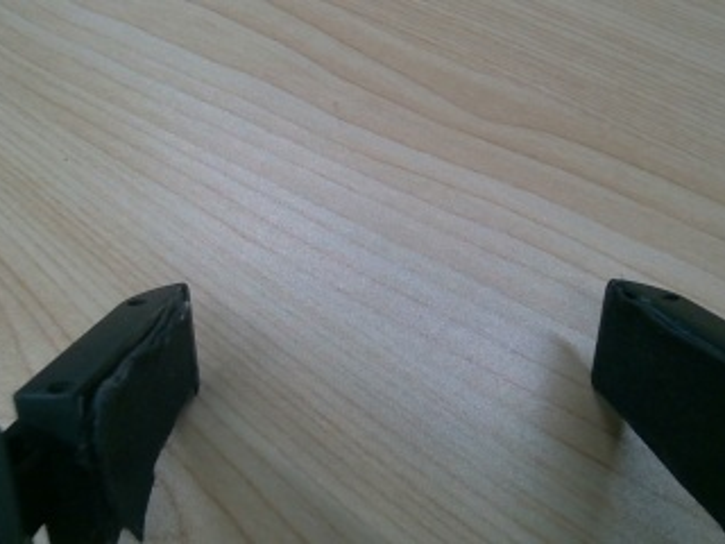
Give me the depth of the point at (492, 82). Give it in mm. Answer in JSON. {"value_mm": 147}
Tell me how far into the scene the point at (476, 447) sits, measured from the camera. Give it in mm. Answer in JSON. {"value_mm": 98}
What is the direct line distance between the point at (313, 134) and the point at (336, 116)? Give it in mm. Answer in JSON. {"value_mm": 9}
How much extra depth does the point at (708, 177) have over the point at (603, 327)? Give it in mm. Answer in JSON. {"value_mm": 43}
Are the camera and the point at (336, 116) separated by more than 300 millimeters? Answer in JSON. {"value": false}
